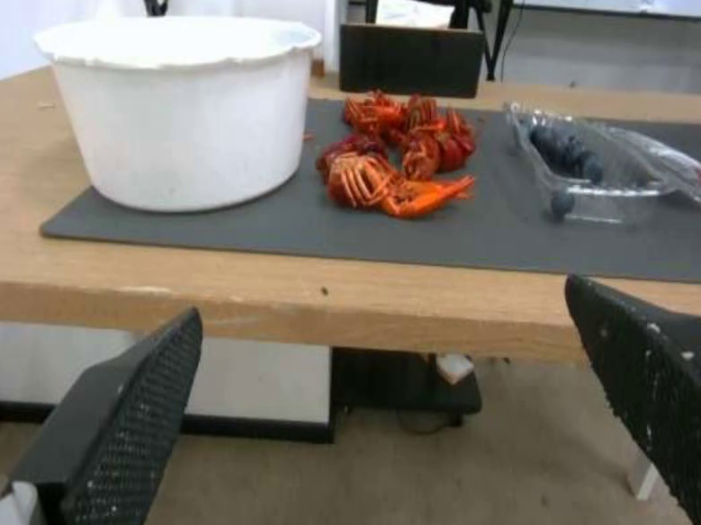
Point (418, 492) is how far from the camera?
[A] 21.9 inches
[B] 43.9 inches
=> B
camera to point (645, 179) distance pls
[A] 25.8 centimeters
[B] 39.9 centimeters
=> B
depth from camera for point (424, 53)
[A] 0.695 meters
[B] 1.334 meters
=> A
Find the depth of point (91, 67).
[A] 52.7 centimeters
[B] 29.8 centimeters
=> B
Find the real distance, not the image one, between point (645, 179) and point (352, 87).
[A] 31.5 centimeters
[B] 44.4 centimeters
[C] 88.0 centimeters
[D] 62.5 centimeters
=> B
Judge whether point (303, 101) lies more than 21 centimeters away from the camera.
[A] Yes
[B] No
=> A
